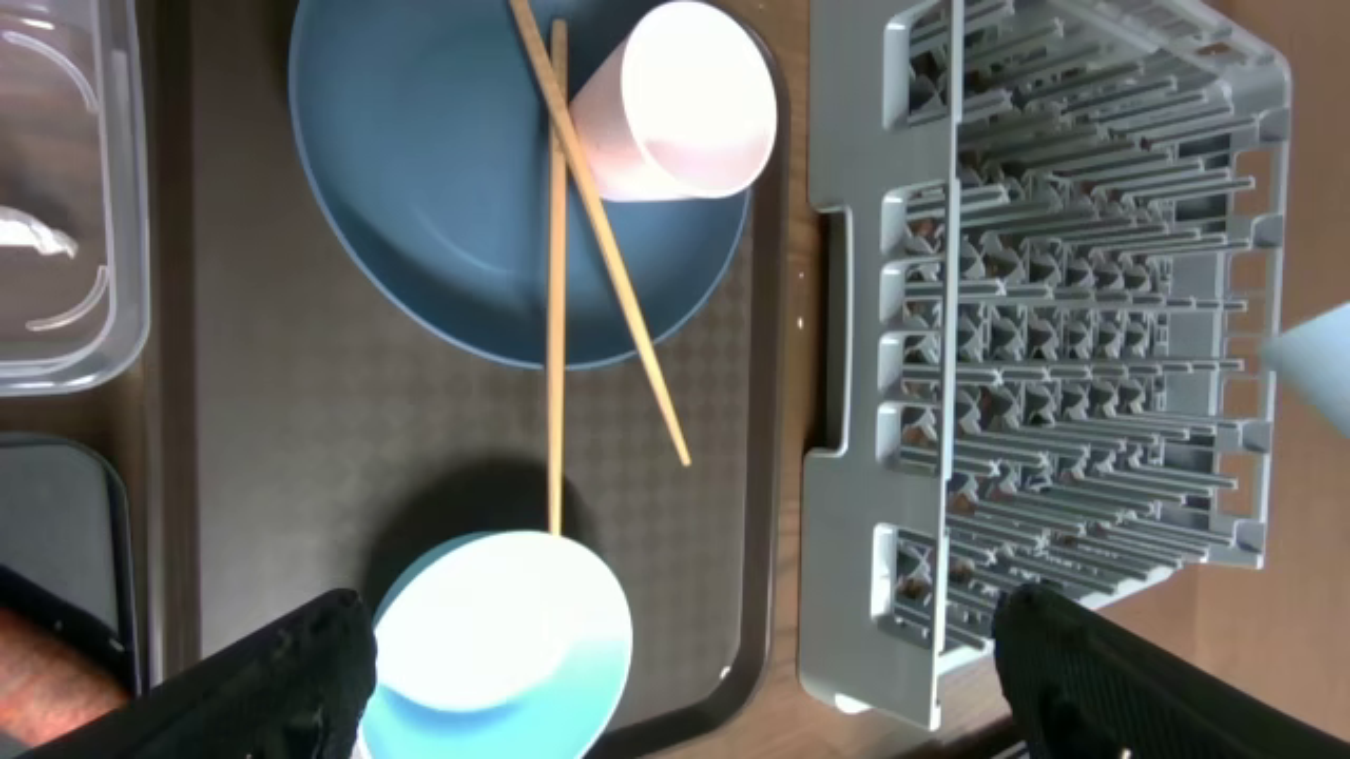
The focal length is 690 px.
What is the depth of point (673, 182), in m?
0.27
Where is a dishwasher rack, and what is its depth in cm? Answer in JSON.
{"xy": [1051, 133], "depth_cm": 52.7}
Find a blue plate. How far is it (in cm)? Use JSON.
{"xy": [418, 117], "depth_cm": 29.6}
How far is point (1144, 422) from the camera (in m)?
0.63
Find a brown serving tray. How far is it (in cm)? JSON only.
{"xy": [349, 439], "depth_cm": 29.2}
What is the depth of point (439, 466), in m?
0.31
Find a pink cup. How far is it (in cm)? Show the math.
Pixel: (678, 104)
Endpoints: (574, 100), (775, 100)
Size in pixels = 775 - 574 = 201 px
Physical size ~ 8.7 cm
Depth = focal length * physical size / size in pixels = 690 * 8.7 / 201 = 29.9 cm
